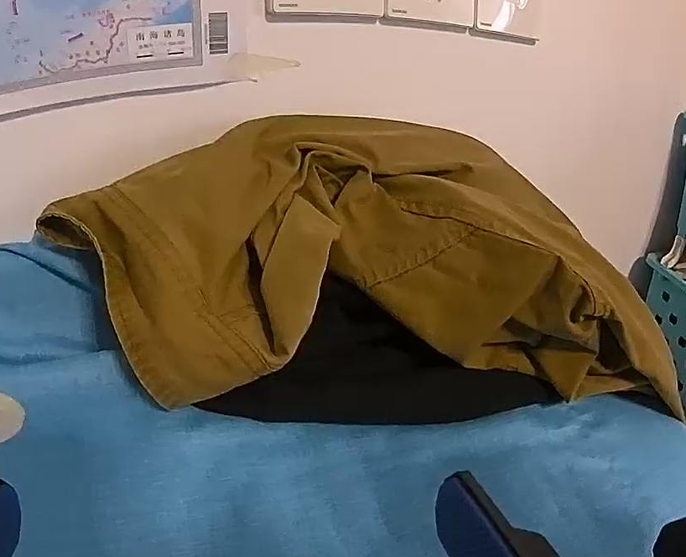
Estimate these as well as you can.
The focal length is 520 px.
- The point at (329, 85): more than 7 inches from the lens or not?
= yes
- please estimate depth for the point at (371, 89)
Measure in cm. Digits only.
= 37.4
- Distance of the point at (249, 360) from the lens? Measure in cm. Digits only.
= 24.7
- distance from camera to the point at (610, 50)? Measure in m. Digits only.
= 0.458
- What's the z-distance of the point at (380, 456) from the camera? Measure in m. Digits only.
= 0.250
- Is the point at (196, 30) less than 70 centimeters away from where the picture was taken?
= yes
